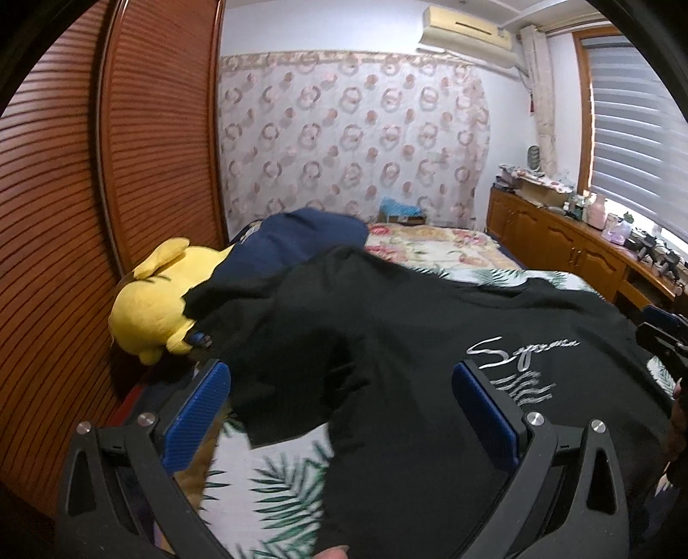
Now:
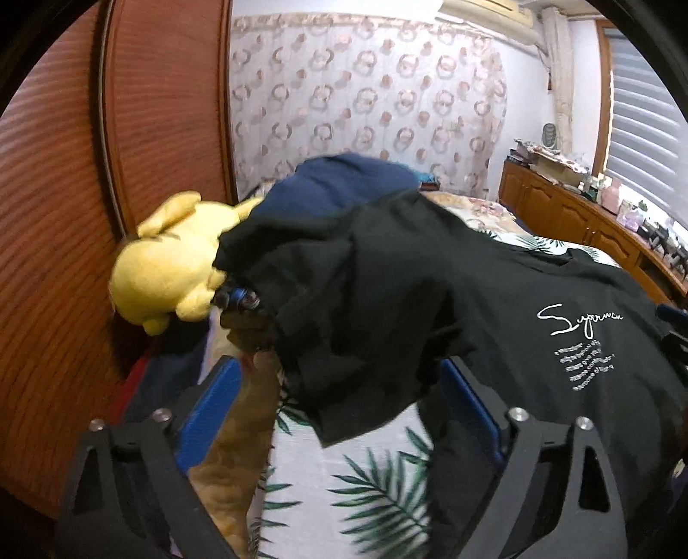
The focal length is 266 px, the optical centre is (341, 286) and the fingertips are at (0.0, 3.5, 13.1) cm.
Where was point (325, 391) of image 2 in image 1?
[252, 409]
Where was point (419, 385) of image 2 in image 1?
[327, 409]
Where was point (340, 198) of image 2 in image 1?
[287, 255]
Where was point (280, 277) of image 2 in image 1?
[224, 326]
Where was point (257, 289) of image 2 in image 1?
[210, 333]
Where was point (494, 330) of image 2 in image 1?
[406, 366]
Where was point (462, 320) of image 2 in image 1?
[361, 360]
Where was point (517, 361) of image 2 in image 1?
[427, 394]
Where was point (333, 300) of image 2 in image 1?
[257, 343]
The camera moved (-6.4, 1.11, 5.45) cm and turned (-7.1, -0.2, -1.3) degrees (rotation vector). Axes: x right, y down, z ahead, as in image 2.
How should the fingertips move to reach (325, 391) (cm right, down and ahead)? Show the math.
Same point in image 1: (252, 409)
Lens distortion: too large to triangulate
Estimated depth ~ 14.6 cm
Right of the camera ~ -0.9 cm
Down from the camera ~ 6.2 cm
Offset = (right, down, depth) - fingertips = (-0.9, 6.2, 14.6) - (0.0, 3.5, 13.1) = (-0.9, 2.7, 1.5) cm
Between the fingers? no
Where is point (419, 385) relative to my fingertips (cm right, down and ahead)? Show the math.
Same point in image 1: (327, 409)
Lens distortion: too large to triangulate
Estimated depth ~ 15.4 cm
Right of the camera ~ 5.0 cm
Down from the camera ~ 6.2 cm
Offset = (right, down, depth) - fingertips = (5.0, 6.2, 15.4) - (0.0, 3.5, 13.1) = (5.0, 2.7, 2.3) cm
Between the fingers? no
